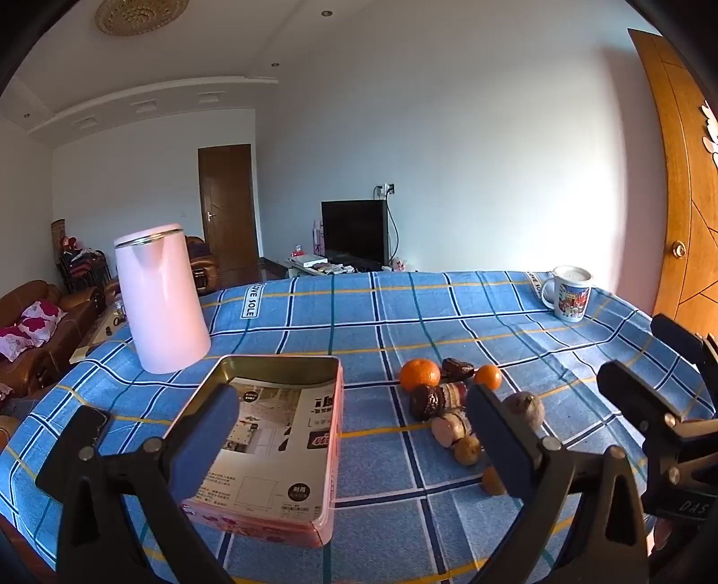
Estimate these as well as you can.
What's the distance from my viewpoint to the surface at (390, 148)? Roughly is fine.
163 cm.
Quick one: depth of the surface at (243, 274)? Roughly is fine.
388 cm.
Give me the depth of the surface at (136, 356). Roughly is fine.
36 cm.
How far is the surface at (566, 255) from me, looking through this camera? Roughly is fine.
95 cm.
Which is nearer to us in this shot, the surface at (420, 182) or the surface at (247, 464)?
The surface at (247, 464).
